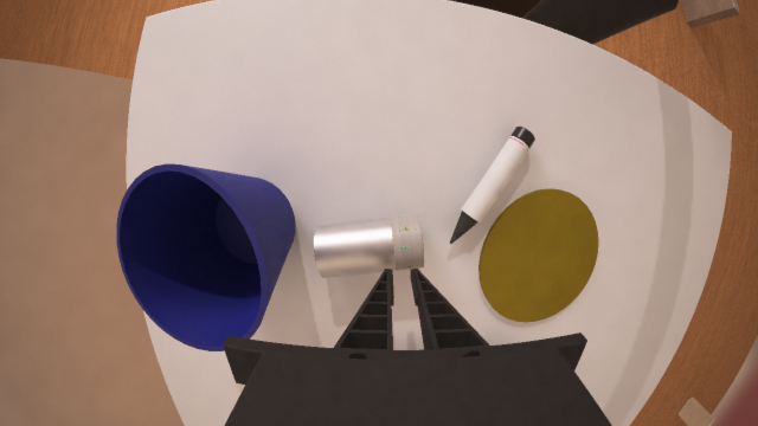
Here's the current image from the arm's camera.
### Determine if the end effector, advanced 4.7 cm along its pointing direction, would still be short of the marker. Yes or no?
no

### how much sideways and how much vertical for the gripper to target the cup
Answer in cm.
left by 13.0 cm, then up by 0.5 cm

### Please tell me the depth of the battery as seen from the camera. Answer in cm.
approximately 16.0 cm

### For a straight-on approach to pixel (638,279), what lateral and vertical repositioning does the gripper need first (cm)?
right by 23.2 cm, then down by 3.8 cm

